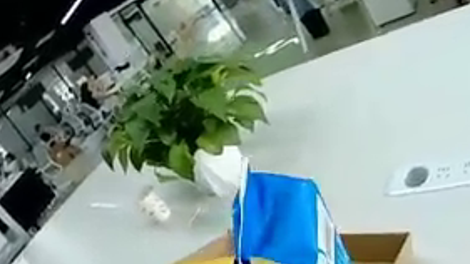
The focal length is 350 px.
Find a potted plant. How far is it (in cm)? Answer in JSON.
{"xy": [191, 106], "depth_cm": 71.5}
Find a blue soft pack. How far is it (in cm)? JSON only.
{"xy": [281, 221], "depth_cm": 12.4}
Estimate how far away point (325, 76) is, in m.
1.011
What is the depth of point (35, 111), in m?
5.601
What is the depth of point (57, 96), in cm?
579.9
